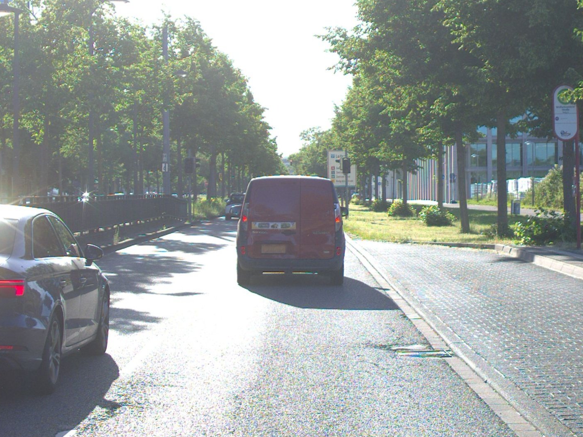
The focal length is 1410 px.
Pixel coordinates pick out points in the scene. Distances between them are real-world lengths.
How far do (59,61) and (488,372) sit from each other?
20329mm

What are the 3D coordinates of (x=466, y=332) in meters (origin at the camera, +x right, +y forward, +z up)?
(1.93, 15.49, -1.24)

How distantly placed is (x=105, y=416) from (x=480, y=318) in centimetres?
791

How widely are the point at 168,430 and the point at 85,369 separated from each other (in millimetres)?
3200

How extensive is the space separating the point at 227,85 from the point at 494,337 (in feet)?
189

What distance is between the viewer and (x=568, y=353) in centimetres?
1309

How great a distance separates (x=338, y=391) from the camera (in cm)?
1096

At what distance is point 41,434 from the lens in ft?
29.0

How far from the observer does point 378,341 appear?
14706 mm

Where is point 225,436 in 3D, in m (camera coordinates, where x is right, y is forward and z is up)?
(-0.41, 8.87, -1.35)

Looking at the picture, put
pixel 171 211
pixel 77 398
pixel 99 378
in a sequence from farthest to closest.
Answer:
pixel 171 211
pixel 99 378
pixel 77 398

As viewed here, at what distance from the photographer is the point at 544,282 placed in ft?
72.8

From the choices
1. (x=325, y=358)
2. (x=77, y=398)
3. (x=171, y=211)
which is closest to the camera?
(x=77, y=398)

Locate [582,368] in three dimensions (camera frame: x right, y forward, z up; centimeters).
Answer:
(248, 1201, -127)

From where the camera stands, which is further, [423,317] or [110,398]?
[423,317]

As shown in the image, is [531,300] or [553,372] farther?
[531,300]

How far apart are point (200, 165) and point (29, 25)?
4181 cm

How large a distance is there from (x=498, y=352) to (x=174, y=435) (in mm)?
5243

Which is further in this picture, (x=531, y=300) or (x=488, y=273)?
(x=488, y=273)

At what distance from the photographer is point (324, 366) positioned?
12533 millimetres

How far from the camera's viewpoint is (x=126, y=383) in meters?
11.3

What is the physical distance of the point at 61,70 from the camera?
30.7 meters

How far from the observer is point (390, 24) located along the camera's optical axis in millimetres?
42547
